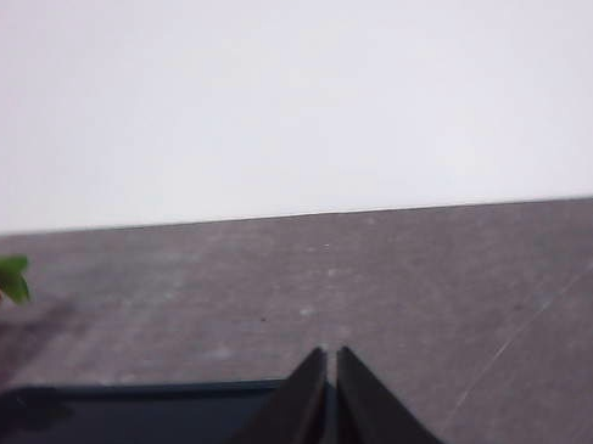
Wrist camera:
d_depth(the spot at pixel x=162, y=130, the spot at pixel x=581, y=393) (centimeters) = 39.5
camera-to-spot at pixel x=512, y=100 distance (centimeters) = 65.3
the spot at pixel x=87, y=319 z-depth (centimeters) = 54.3
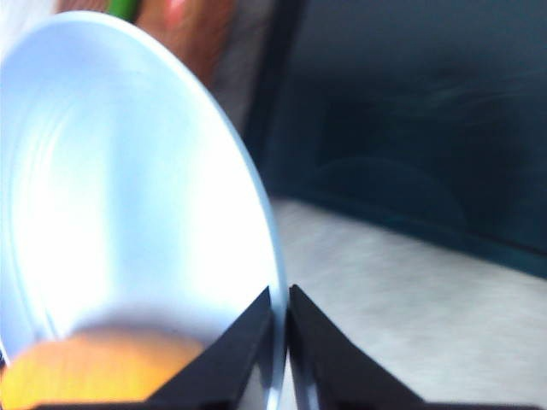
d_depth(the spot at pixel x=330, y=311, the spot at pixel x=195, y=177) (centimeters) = 9.4
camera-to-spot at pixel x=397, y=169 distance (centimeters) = 22.0
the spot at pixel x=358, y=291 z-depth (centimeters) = 23.1
